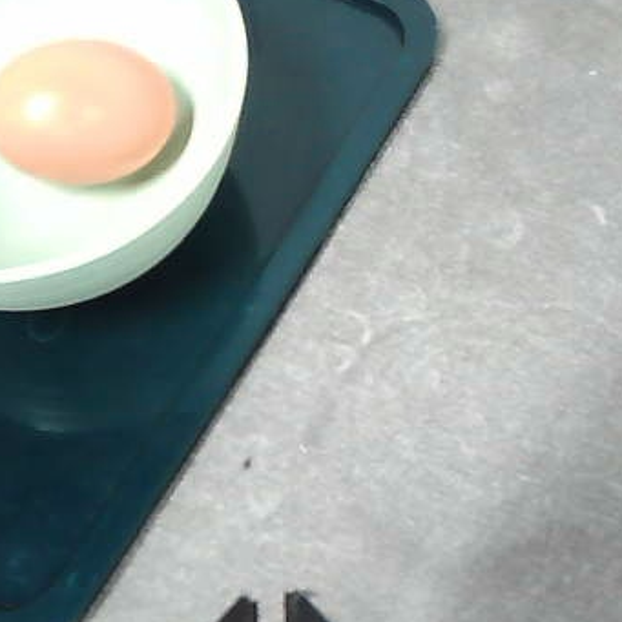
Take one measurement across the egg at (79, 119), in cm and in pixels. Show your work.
Actual span ≈ 4.3 cm
Opposite edges: (79, 41), (79, 183)
Apparent span = 183 - 41 = 142 px
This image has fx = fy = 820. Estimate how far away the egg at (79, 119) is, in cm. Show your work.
Distance = focal length * actual span / apparent span = 820 * 4.3 / 142 = 24.8 cm
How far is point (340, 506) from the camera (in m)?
0.248
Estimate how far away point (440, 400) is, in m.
0.258
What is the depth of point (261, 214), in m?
0.278
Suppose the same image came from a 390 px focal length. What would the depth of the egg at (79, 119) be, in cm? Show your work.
Distance = focal length * actual span / apparent span = 390 * 4.3 / 142 = 11.8 cm
